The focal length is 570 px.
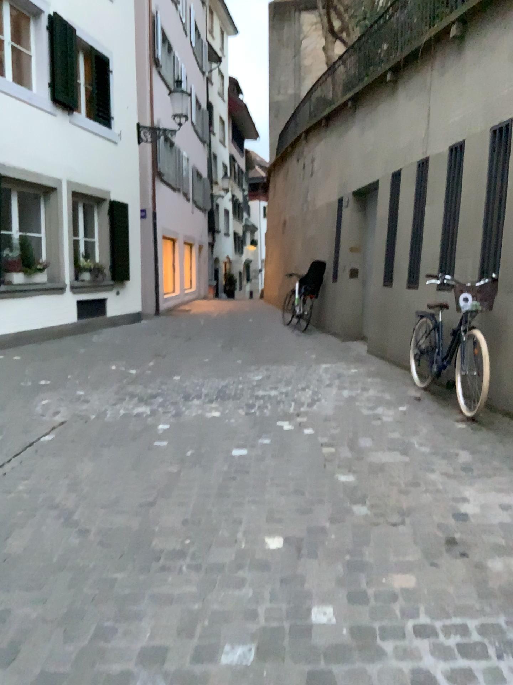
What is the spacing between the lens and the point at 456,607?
2170mm

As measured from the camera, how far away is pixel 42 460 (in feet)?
13.3

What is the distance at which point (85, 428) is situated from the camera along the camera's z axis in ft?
15.7

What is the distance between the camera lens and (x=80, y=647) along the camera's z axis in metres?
1.98

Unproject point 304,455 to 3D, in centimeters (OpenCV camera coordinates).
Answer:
(34, 84, 402)

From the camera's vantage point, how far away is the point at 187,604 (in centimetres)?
223

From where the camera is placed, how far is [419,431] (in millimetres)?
4512

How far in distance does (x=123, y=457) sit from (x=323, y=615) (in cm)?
226

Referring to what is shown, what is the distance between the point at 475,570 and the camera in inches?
95.7

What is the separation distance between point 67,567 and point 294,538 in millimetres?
1049

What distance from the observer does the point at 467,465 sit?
370cm

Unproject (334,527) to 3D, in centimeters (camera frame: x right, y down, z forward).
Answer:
(39, 96, 287)

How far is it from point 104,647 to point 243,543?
887mm

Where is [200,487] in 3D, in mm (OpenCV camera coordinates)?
(-332, 916, 3459)

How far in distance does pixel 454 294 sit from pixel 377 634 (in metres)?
3.44

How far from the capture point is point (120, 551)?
2.68 meters
